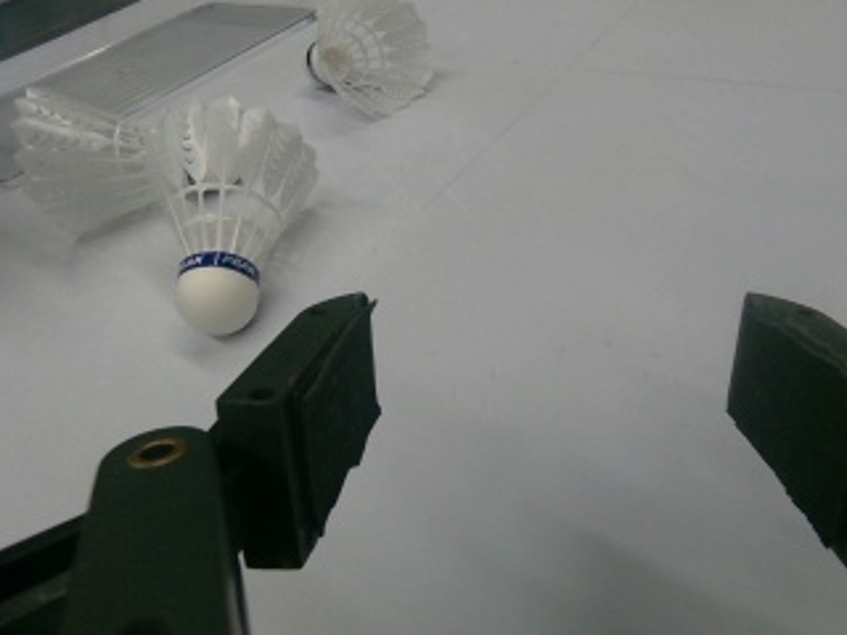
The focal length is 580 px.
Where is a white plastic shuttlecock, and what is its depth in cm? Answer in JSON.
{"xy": [86, 149], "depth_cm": 23.5}
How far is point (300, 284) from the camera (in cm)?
21.4
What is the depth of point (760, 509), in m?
0.13
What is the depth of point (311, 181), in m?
0.23
